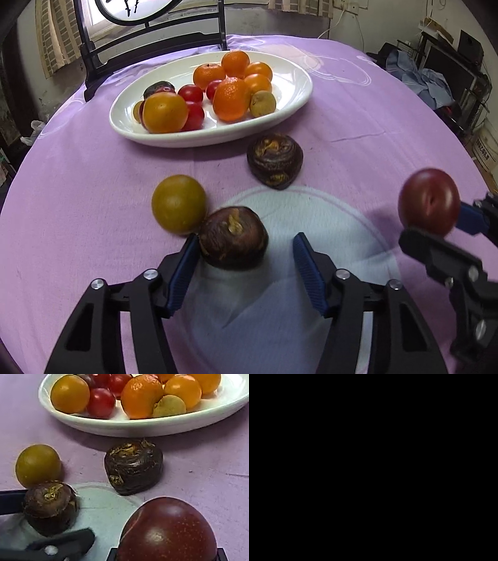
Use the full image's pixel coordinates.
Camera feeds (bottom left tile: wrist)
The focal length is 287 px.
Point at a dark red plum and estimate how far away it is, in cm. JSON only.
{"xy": [167, 549], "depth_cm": 9.6}
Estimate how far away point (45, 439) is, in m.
0.273
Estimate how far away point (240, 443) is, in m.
0.250
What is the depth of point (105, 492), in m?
0.219
